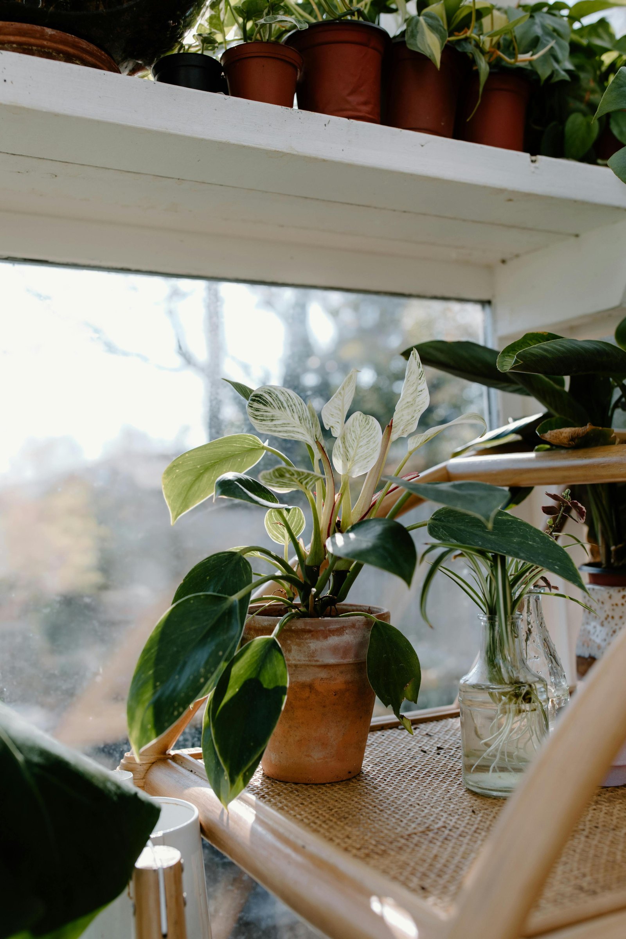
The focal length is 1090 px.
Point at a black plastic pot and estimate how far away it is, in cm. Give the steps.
Position in the image: (189, 71)
Opposite edges: (152, 66), (223, 77)
Size in pixels = sqrt((223 - 152)^2 + (77 - 66)^2) = 72 px
True size: about 6.2 cm
Distance from the camera = focal length * true size / size in pixels = 1090 * 6.2 / 72 = 93.9 cm
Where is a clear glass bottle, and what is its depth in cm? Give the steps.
Position in the image: (500, 711)
Opposite edges: (495, 795), (508, 617)
Size in pixels = sqrt((508 - 495)^2 + (795 - 617)^2) = 178 px
True size: about 14.6 cm
Distance from the camera = focal length * true size / size in pixels = 1090 * 14.6 / 178 = 89.4 cm
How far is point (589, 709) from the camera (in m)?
0.649
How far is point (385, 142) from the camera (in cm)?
97.9
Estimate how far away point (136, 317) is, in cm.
114.4
